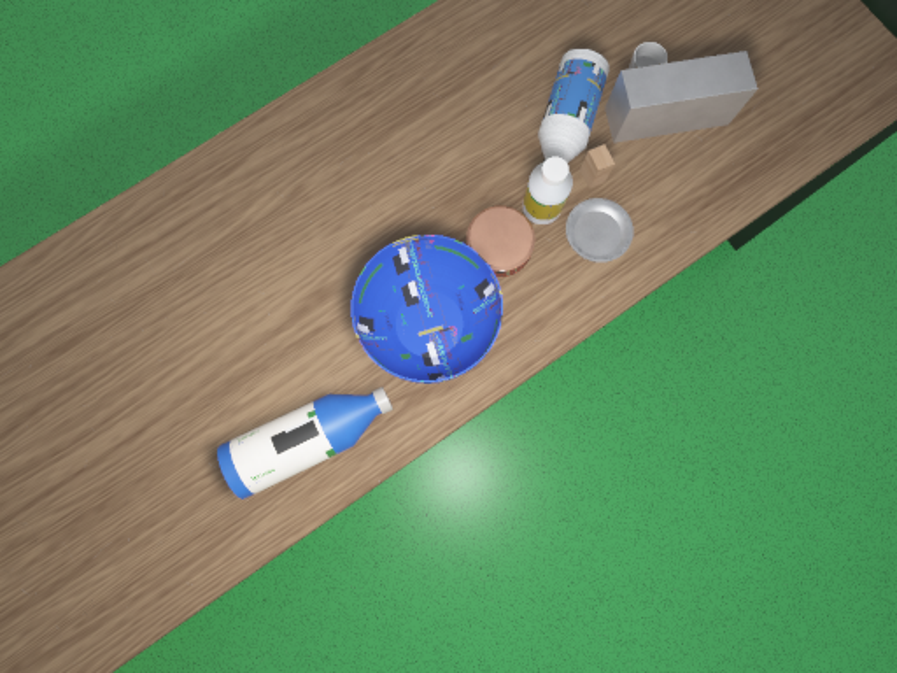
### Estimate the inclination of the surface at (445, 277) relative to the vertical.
40°

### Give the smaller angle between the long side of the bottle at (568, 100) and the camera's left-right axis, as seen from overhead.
72°

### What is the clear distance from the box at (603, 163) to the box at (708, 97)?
1.5 in

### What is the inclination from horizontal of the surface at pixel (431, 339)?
0°

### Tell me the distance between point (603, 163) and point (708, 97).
5.8 in

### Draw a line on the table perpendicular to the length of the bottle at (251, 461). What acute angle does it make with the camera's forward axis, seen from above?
26°

